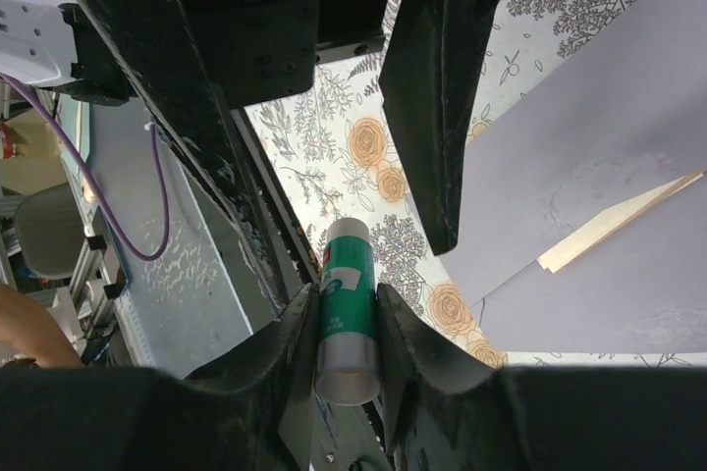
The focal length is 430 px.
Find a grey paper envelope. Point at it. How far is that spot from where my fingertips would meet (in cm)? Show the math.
Where the fingertips would meet: pixel (349, 292), depth ≈ 14.9 cm
Grey paper envelope: pixel (643, 112), depth ≈ 21.6 cm
Forward = object depth − fingertip depth = 21.6 − 14.9 = 6.7 cm
Right of the fingertips ≈ 15.1 cm
Down from the fingertips ≈ -8.4 cm
Total distance = √(forward² + right² + down²) = √(6.7² + 15.1² + (-8.4)²) = 18.5 cm
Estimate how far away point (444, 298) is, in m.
0.318
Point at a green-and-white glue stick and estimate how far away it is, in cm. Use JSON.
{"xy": [349, 383], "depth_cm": 11.8}
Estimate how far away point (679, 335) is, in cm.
22.2
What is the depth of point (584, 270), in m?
0.247
